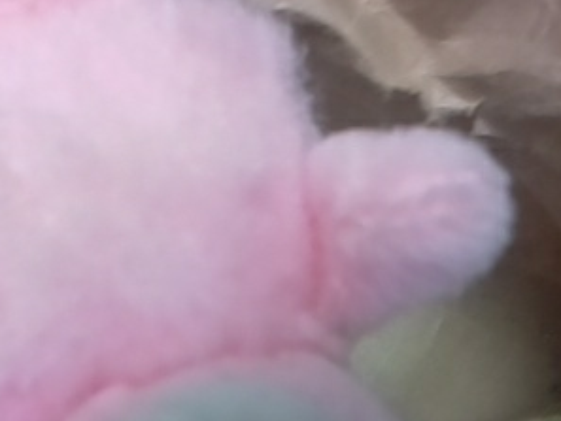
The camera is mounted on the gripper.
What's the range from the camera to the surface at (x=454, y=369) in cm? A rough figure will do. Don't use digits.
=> Eighteen centimetres
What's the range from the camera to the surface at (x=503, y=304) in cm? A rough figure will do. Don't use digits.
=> Nineteen centimetres
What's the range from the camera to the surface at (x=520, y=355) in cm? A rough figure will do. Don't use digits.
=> Eighteen centimetres
